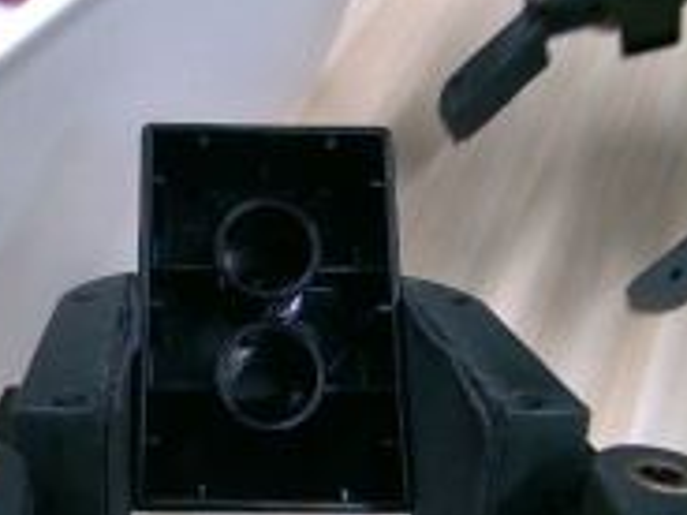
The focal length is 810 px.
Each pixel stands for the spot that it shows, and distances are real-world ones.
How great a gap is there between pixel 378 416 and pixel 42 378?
1.84 inches

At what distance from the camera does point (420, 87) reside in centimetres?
34.1

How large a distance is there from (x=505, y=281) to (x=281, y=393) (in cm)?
19.8

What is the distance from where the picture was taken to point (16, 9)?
298 millimetres

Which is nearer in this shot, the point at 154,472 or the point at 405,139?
the point at 154,472

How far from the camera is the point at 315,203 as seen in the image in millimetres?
123

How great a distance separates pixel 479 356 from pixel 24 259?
0.254 feet

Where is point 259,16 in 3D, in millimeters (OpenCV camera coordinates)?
(-19, -54, 184)

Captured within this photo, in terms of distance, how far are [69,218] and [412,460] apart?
0.245ft

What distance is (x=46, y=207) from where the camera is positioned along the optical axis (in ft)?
0.379

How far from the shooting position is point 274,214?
10.7 centimetres

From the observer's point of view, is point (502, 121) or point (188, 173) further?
point (502, 121)

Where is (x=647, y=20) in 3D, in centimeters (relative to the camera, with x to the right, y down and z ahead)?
(8.9, -7.0, 26.6)

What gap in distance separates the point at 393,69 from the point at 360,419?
25.7 centimetres

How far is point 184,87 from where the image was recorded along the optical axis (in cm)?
16.1

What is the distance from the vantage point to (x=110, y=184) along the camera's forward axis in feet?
0.488

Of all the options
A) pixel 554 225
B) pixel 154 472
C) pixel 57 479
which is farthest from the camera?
pixel 554 225

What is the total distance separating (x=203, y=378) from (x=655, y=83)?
326 millimetres

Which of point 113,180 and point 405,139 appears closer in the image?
point 113,180

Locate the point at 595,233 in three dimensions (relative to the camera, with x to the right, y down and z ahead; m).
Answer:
(0.090, -0.008, 0.318)

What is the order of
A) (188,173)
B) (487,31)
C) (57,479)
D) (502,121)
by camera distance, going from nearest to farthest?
(57,479) → (188,173) → (502,121) → (487,31)

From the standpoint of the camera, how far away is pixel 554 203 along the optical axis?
0.322 metres

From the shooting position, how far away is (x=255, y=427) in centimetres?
9.7
